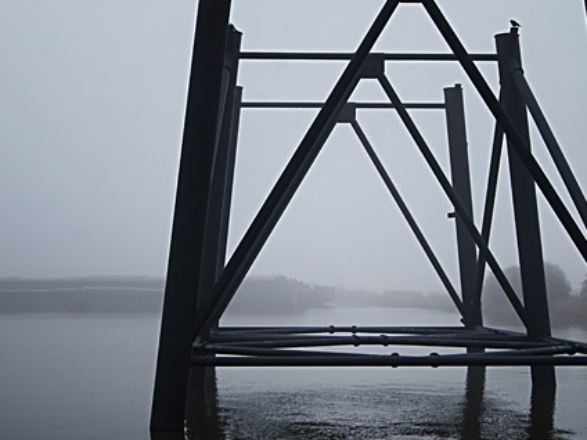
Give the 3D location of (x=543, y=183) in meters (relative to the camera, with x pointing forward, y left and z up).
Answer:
(9.75, -2.86, 0.42)

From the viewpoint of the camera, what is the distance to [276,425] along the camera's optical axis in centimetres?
1096

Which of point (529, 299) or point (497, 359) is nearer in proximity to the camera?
point (497, 359)

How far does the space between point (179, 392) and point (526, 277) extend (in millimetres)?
6473

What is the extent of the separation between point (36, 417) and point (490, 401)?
23.4 feet

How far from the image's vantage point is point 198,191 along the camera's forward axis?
31.0 ft

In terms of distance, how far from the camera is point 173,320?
9292 mm

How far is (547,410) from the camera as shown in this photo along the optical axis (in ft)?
41.3

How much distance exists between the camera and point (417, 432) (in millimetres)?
10331

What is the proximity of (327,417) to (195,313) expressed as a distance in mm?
3299

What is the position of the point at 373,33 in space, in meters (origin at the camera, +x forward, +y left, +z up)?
(9.92, -0.92, 2.16)

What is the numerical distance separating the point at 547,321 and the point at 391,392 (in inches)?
138

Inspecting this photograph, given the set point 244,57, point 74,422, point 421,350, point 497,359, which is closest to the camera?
point 497,359

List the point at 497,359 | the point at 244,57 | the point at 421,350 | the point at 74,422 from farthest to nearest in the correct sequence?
the point at 421,350 → the point at 244,57 → the point at 74,422 → the point at 497,359

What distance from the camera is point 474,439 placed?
32.1 ft

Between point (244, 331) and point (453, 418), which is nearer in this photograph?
point (453, 418)

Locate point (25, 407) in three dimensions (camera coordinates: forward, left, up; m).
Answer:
(13.34, 4.25, -2.97)

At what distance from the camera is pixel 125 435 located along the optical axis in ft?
33.8

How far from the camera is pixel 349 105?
17.0 m

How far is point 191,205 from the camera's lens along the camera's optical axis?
944 centimetres

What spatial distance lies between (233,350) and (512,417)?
14.3ft

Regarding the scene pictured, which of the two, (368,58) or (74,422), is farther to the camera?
(368,58)

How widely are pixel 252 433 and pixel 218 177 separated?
198 inches
